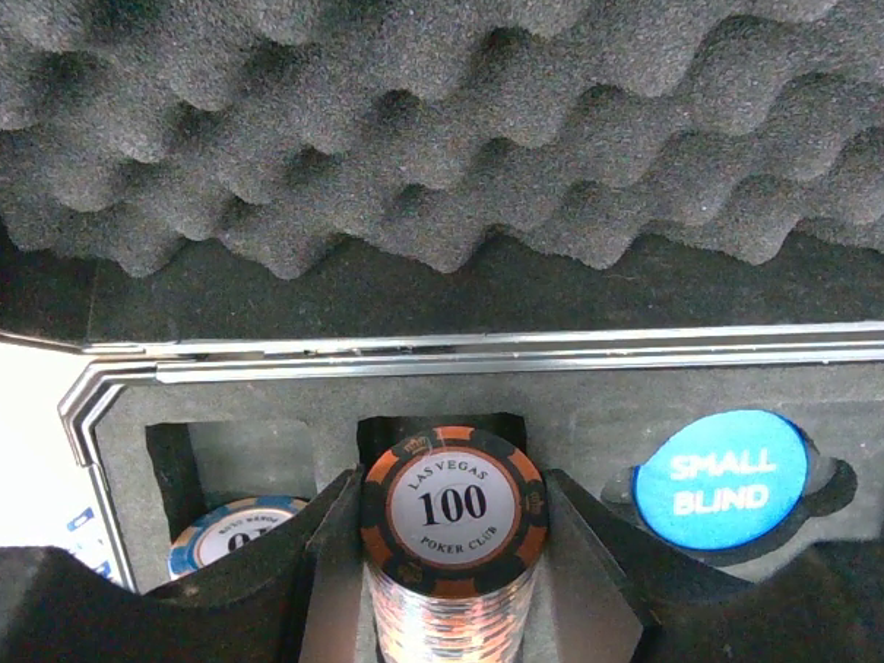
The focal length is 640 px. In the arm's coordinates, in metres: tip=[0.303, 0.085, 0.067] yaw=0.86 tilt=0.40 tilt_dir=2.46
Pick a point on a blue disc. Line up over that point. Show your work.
Blue disc: pixel (724, 476)
Going straight down, the gripper lands at: (455, 479)
Gap right in the image ≈ 0.075 m
Gap up in the image ≈ -0.016 m
Image right, in the arm's axes = (cos(yaw), sin(yaw)) = (cos(0.86), sin(0.86)) = (0.652, 0.758)
Image up, in the arm's axes = (-sin(yaw), cos(yaw)) = (-0.758, 0.652)
Move = gap right × image right + gap up × image up = 0.075 × (0.652, 0.758) + (-0.016) × (-0.758, 0.652) = (0.061, 0.046) m
New position = tip + move = (0.303, 0.085) + (0.061, 0.046) = (0.364, 0.131) m
Length of the move = √(0.061² + 0.046²) = 0.076 m
Already lined up (within 0.02 m)? 0.076 ≥ 0.02, so no
